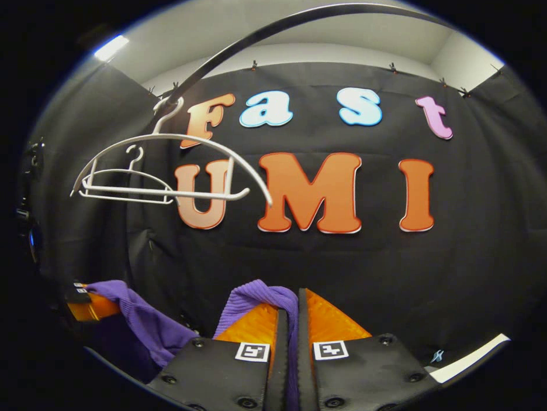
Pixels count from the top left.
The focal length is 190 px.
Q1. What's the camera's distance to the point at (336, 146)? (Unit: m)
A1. 0.67 metres

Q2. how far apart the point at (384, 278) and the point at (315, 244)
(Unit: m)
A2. 0.32 metres

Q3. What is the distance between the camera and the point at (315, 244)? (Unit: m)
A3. 0.65 metres

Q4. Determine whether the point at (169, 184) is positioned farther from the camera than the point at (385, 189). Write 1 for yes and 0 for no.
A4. 1

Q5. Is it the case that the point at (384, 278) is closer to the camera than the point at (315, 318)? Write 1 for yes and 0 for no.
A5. 0

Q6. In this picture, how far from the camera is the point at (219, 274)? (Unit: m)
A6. 0.74 metres

